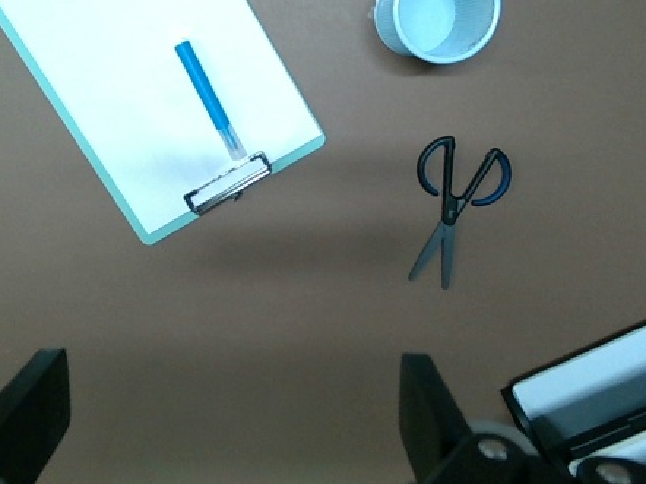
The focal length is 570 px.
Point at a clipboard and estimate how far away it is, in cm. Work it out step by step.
Pixel: (95, 6)
Edge pixels: (59, 115), (247, 3)
Size in pixels = sqrt((247 - 59)^2 + (115 - 3)^2) = 219 px
Actual size: about 22.2 cm
Distance = focal length * actual size / size in pixels = 570 * 22.2 / 219 = 57.8 cm
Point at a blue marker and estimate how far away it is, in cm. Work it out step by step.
Pixel: (183, 48)
Edge pixels: (181, 44), (239, 158)
Size in pixels = sqrt((239 - 181)^2 + (158 - 44)^2) = 128 px
Actual size: about 12.6 cm
Distance = focal length * actual size / size in pixels = 570 * 12.6 / 128 = 56.1 cm
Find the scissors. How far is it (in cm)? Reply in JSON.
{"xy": [453, 203], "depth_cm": 59.3}
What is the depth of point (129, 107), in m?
0.57
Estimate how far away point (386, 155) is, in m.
0.59
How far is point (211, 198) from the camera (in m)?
0.58
